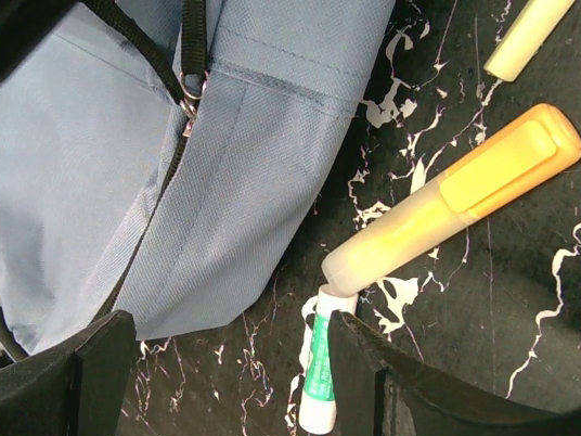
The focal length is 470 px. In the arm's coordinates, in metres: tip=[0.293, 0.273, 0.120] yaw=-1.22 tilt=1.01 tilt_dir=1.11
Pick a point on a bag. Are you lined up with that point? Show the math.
Bag: pixel (173, 205)
Where the gripper would land if it went straight down: (388, 274)
Gap right in the image ≈ -0.040 m
Gap up in the image ≈ 0.034 m
Image right, in the arm's axes = (cos(yaw), sin(yaw)) = (cos(-1.22), sin(-1.22)) = (0.344, -0.939)
Image up, in the arm's axes = (-sin(yaw), cos(yaw)) = (0.939, 0.344)
Move = gap right × image right + gap up × image up = -0.040 × (0.344, -0.939) + 0.034 × (0.939, 0.344) = (0.018, 0.049) m
New position = tip + move = (0.293, 0.273) + (0.018, 0.049) = (0.311, 0.322) m
Length of the move = √(0.018² + 0.049²) = 0.052 m
Lined up (within 0.02 m)? 0.052 ≥ 0.02, so no
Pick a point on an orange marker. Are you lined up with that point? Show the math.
Orange marker: pixel (531, 151)
Where the gripper would land if it went straight down: (388, 274)
Gap right in the image ≈ 0.057 m
Gap up in the image ≈ 0.053 m
Image right, in the arm's axes = (cos(yaw), sin(yaw)) = (cos(-1.22), sin(-1.22)) = (0.344, -0.939)
Image up, in the arm's axes = (-sin(yaw), cos(yaw)) = (0.939, 0.344)
Move = gap right × image right + gap up × image up = 0.057 × (0.344, -0.939) + 0.053 × (0.939, 0.344) = (0.069, -0.035) m
New position = tip + move = (0.293, 0.273) + (0.069, -0.035) = (0.362, 0.238) m
Length of the move = √(0.069² + (-0.035)²) = 0.077 m
Lined up (within 0.02 m)? 0.077 ≥ 0.02, so no
